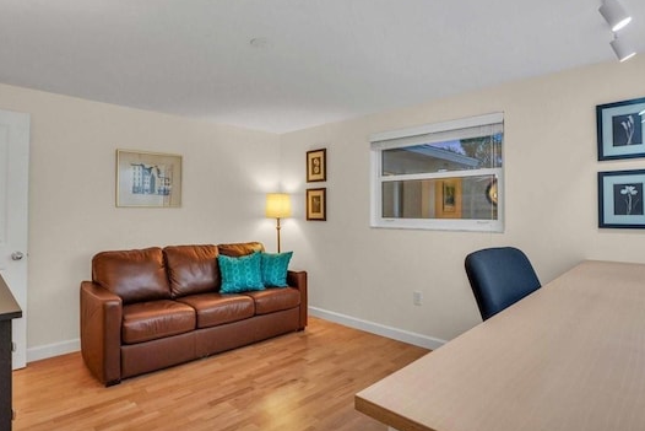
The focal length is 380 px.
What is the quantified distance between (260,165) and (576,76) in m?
3.24

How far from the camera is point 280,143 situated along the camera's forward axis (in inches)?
190

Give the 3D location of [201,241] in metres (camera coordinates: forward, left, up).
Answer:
(4.13, 1.29, -0.27)

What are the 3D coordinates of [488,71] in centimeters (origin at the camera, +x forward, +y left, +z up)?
(268, -117, 101)

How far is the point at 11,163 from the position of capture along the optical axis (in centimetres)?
295

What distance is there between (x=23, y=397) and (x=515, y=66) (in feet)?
12.8

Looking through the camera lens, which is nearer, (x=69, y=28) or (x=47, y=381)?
(x=69, y=28)

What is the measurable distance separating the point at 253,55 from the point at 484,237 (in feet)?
7.19

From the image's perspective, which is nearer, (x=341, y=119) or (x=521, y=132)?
(x=521, y=132)

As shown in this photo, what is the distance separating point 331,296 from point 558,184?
2469mm

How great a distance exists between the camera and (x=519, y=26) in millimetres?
2019

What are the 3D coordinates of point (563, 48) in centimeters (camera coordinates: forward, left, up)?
(228, -144, 100)

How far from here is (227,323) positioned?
3.25m

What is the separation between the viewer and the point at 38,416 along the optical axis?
2281 millimetres

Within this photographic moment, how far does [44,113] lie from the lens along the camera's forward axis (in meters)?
3.18

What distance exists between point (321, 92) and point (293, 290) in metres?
1.87

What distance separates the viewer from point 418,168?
358cm

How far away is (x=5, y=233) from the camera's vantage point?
2.94 metres

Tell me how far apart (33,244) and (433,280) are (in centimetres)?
333

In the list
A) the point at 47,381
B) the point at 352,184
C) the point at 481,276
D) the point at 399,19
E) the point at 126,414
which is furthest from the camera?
the point at 352,184

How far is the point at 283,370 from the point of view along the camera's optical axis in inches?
115

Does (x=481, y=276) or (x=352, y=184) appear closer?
(x=481, y=276)

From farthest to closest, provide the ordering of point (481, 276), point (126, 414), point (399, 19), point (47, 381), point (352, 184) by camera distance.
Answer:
point (352, 184) → point (47, 381) → point (126, 414) → point (399, 19) → point (481, 276)
